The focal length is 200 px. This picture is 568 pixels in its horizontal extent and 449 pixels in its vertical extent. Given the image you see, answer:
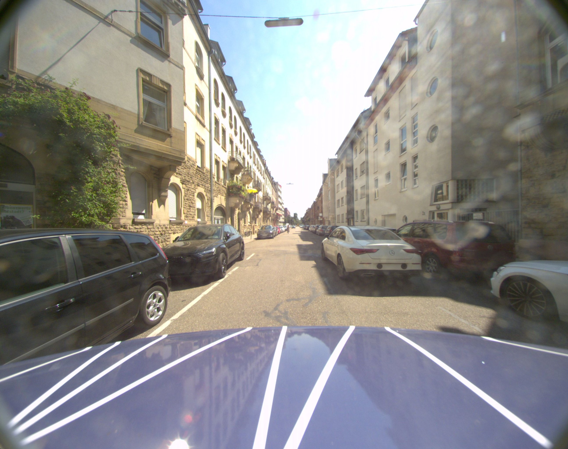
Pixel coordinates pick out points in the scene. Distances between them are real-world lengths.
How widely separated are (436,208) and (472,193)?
169 centimetres

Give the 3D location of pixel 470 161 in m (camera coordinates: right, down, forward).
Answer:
(9.66, -3.40, 10.41)

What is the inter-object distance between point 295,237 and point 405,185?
40.7 ft

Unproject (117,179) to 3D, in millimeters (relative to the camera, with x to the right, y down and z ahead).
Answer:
(-6292, -1780, 7467)

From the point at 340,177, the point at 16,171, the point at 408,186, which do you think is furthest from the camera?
the point at 340,177

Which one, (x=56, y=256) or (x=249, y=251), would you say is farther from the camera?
(x=249, y=251)

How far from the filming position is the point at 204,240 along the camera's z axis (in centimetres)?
737

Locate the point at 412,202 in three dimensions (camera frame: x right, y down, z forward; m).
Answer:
(8.98, -1.68, 14.09)

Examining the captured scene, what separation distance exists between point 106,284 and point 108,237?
5.95 meters

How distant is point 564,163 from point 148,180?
1524 centimetres

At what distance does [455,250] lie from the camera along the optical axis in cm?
494

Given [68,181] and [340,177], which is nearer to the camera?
[68,181]

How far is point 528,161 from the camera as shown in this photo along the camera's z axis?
711cm

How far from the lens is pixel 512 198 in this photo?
10.3 meters

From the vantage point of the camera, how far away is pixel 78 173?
624 cm

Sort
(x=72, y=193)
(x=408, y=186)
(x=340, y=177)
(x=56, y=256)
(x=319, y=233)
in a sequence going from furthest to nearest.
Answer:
(x=340, y=177), (x=319, y=233), (x=408, y=186), (x=72, y=193), (x=56, y=256)

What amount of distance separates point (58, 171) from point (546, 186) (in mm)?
15821

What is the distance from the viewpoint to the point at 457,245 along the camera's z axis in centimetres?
497

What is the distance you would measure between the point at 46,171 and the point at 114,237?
103 inches

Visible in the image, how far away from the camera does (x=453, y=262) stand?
16.3 feet

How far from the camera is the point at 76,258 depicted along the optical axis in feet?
11.0

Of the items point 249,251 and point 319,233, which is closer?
point 249,251

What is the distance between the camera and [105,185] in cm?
665
